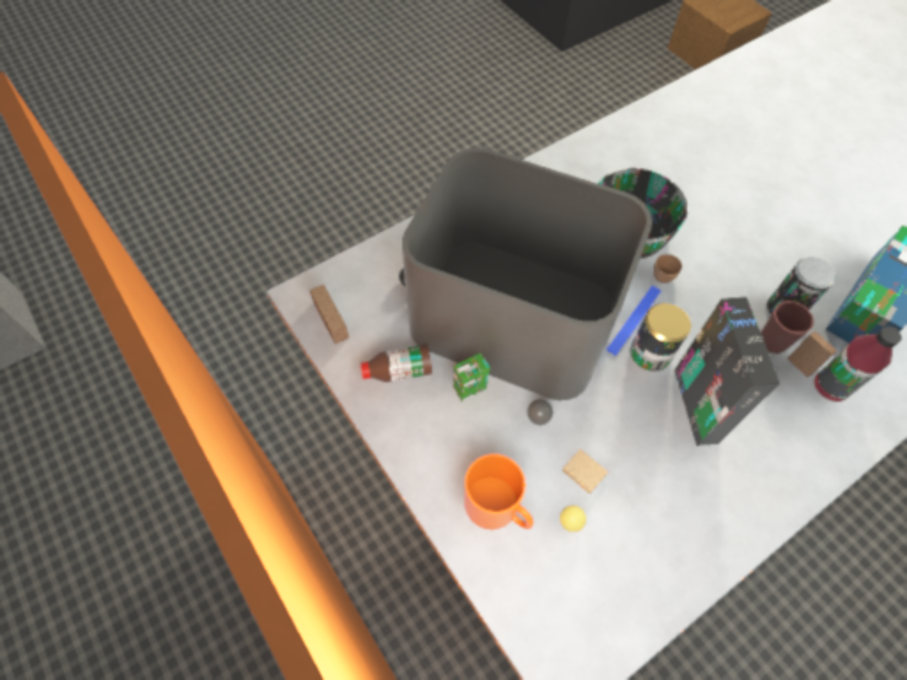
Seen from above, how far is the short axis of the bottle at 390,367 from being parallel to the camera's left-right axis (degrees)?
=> 77
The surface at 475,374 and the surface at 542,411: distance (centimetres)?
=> 12.4
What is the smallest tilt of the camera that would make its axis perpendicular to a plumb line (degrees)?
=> 60
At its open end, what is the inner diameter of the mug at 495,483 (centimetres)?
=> 8.1
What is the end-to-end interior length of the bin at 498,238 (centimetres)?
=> 31.9
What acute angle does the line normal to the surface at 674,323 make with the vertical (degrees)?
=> 0
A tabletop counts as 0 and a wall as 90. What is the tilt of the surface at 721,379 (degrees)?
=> 90
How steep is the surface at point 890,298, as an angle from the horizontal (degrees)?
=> 0
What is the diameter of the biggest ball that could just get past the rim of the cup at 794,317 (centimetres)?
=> 6.0
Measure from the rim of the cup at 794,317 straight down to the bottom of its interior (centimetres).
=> 7.4
